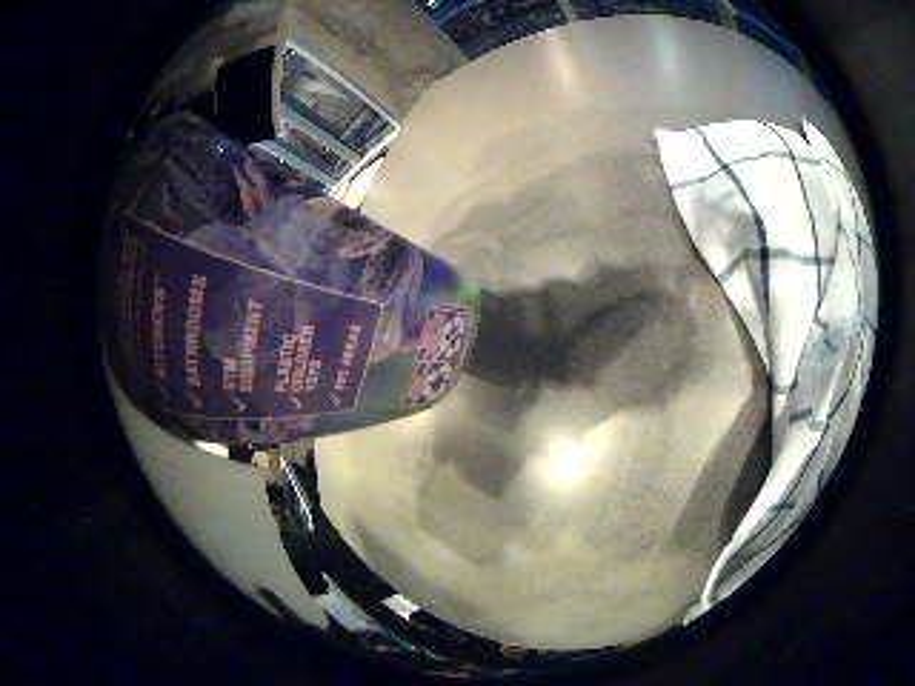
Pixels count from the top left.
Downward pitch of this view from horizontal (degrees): 51
